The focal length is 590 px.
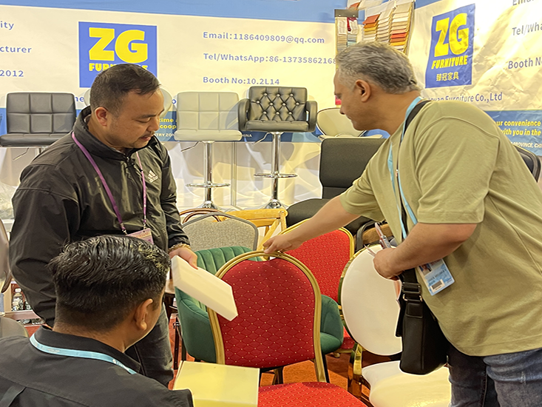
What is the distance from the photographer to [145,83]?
5.51ft

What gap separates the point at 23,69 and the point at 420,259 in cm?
581

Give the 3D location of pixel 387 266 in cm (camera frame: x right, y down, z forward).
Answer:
(30, 16, 151)

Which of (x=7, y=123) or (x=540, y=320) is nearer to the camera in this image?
(x=540, y=320)

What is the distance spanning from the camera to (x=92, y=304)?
1079 mm

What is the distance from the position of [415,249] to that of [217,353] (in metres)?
1.06

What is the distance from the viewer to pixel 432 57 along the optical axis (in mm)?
5566

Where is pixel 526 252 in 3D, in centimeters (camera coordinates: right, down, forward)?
(59, 11, 136)

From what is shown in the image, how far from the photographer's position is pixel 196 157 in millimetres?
6709

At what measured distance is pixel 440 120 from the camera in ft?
4.48

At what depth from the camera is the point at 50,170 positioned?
5.23 feet

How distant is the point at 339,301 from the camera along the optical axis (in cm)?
293

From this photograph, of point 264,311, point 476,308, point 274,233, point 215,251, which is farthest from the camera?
point 274,233

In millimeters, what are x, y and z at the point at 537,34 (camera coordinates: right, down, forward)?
(1826, -1156, 4057)

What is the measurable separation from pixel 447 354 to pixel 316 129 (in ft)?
18.3

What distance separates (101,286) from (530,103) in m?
3.86

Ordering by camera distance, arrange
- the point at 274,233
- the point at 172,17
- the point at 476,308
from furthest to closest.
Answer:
the point at 172,17, the point at 274,233, the point at 476,308

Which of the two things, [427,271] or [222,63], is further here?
[222,63]

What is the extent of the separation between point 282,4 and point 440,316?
19.5 feet

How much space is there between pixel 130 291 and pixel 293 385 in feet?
4.01

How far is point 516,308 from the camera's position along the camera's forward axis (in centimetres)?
136

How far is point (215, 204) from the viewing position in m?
6.68

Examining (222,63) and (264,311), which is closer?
(264,311)
